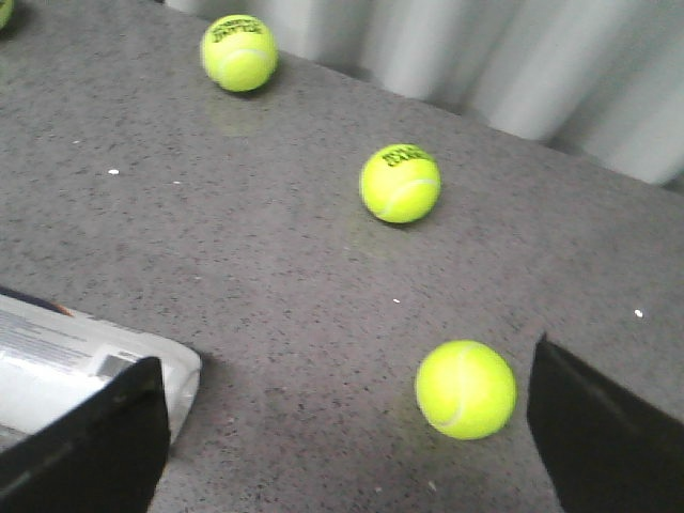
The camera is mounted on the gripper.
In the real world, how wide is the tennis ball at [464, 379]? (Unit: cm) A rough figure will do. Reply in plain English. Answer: The estimated width of the tennis ball at [464, 379] is 7 cm.
